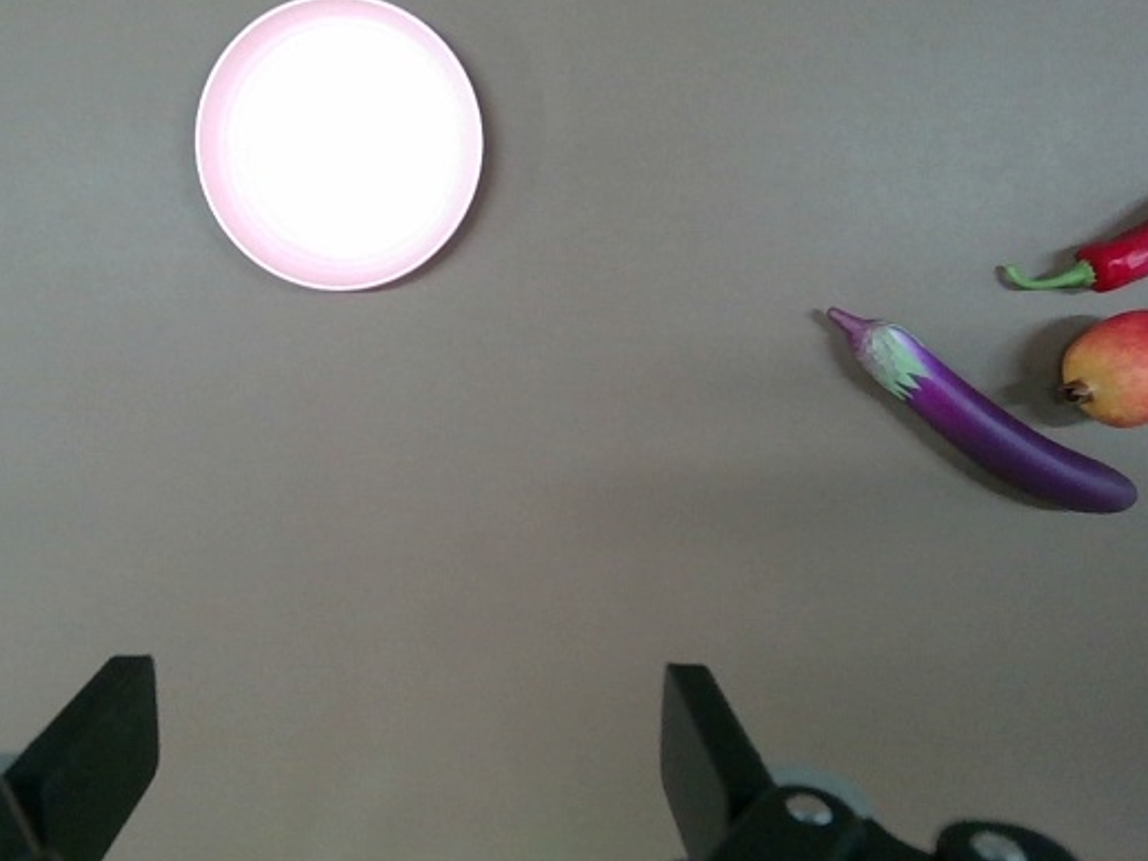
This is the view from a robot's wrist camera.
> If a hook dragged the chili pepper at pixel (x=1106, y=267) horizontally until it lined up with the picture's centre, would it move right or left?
Left.
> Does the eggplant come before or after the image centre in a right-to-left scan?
Before.
